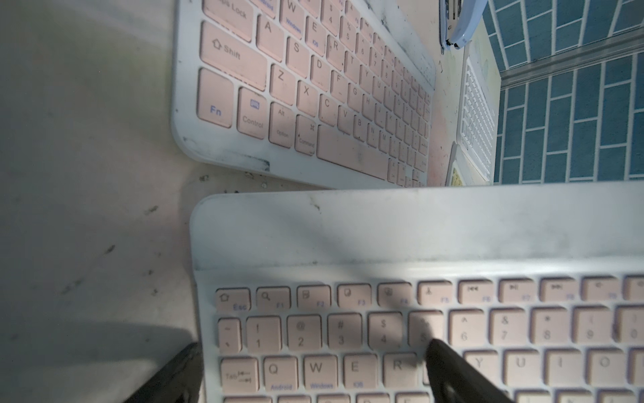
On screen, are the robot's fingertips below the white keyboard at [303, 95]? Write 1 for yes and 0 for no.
1
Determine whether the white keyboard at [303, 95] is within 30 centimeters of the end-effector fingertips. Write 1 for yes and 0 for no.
1
